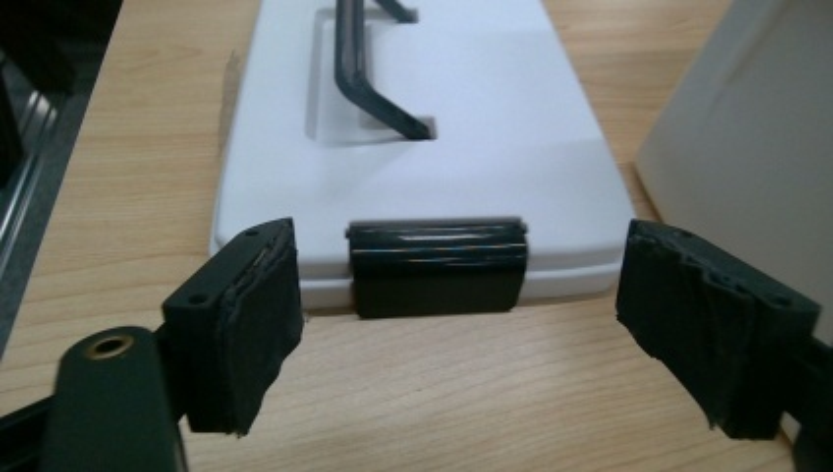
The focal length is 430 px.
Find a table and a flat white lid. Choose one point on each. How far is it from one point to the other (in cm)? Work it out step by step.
Table: at (118, 197), depth ~ 19.8 cm
Flat white lid: at (472, 118), depth ~ 20.1 cm
Gap in the image plane ~ 17.0 cm
Depth gap = 20.1 - 19.8 = 0.3 cm
Distance = sqrt(gap in the image plane**2 + depth gap**2) = sqrt(17.0**2 + 0.3**2) = 17.0 cm
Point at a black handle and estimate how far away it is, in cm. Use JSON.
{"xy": [358, 75], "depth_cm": 17.6}
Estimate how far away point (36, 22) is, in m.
1.09
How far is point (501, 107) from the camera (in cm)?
20.7
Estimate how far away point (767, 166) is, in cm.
15.1
